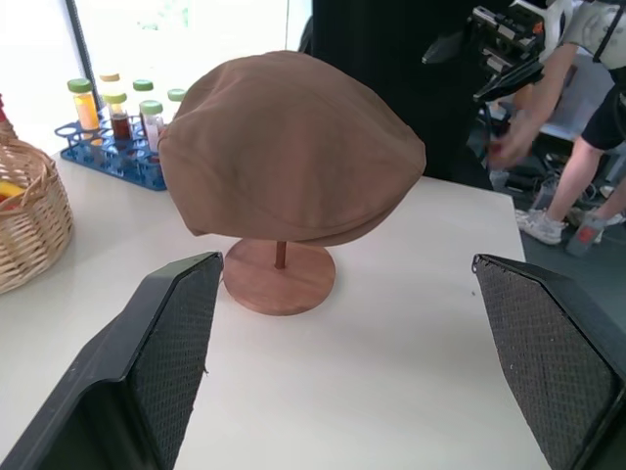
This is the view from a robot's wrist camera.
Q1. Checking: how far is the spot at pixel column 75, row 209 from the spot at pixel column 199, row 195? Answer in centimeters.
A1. Roughly 33.6 cm.

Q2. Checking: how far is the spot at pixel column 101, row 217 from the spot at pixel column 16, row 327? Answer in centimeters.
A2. Roughly 19.5 cm.

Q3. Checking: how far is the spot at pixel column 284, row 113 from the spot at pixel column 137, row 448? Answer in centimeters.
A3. Roughly 27.9 cm.

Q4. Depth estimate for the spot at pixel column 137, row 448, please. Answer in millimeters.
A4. I'd say 63 mm.

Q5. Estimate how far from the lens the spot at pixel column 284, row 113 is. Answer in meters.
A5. It's about 0.307 m away.

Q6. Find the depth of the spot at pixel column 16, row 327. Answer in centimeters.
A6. Around 37.1 cm.

